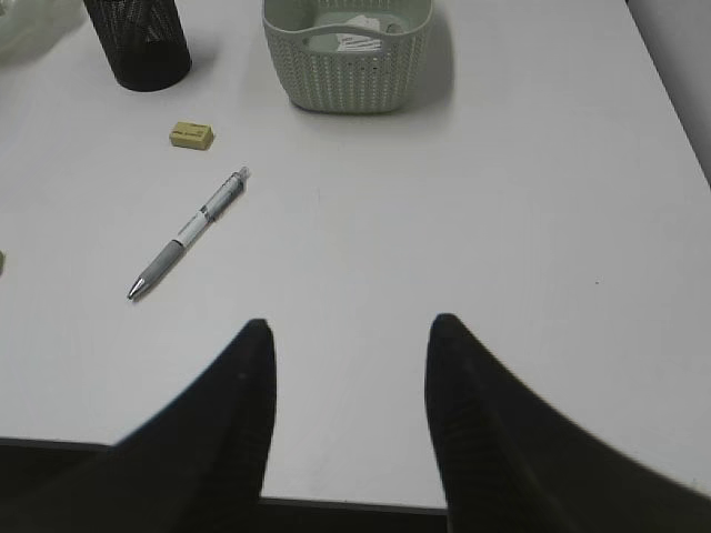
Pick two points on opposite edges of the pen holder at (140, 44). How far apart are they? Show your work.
Real size ≈ 7.5 cm
Edges: (103, 50), (181, 28)
Size in the image = sqrt((181 - 103)^2 + (50 - 28)^2) = 81 px
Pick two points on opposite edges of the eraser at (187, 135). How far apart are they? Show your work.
Real size ≈ 3.8 cm
Edges: (170, 133), (213, 139)
Size in the image = sqrt((213 - 170)^2 + (139 - 133)^2) = 43 px
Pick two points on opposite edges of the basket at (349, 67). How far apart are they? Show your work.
Real size ≈ 13.6 cm
Edges: (271, 57), (426, 57)
Size in the image = 426 - 271 = 155 px
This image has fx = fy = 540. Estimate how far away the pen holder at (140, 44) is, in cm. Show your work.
Depth = focal length * real size / size in the image = 540 * 7.5 / 81 = 50.0 cm
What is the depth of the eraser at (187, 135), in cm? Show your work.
Depth = focal length * real size / size in the image = 540 * 3.8 / 43 = 47.7 cm
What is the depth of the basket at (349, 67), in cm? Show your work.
Depth = focal length * real size / size in the image = 540 * 13.6 / 155 = 47.4 cm
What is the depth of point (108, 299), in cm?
39.7
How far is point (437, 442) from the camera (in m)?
0.11
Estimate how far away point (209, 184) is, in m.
0.47
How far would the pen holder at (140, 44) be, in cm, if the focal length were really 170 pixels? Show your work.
Depth = focal length * real size / size in the image = 170 * 7.5 / 81 = 15.7 cm
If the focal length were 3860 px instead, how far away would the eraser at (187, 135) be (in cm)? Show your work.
Depth = focal length * real size / size in the image = 3860 * 3.8 / 43 = 341.1 cm
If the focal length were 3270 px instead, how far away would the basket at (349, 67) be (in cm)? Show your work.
Depth = focal length * real size / size in the image = 3270 * 13.6 / 155 = 286.9 cm
